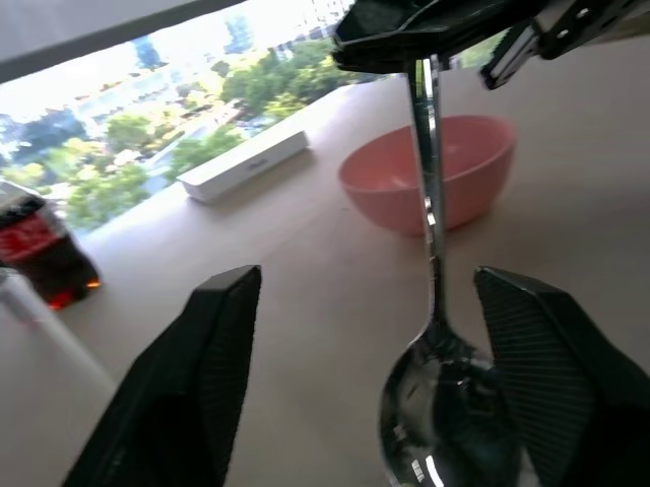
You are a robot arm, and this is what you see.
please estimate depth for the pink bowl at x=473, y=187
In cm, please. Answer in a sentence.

The distance from the camera to the pink bowl at x=473, y=187 is 28.0 cm.

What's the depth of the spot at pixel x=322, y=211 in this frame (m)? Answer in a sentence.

Relative to the camera, the spot at pixel x=322, y=211 sits at a depth of 0.427 m.

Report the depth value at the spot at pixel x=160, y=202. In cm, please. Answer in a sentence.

The depth of the spot at pixel x=160, y=202 is 68.2 cm.

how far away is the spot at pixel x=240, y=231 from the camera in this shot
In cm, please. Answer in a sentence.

The depth of the spot at pixel x=240, y=231 is 45.8 cm.

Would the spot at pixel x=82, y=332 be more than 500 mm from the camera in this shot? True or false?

false

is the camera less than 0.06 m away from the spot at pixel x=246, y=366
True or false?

false

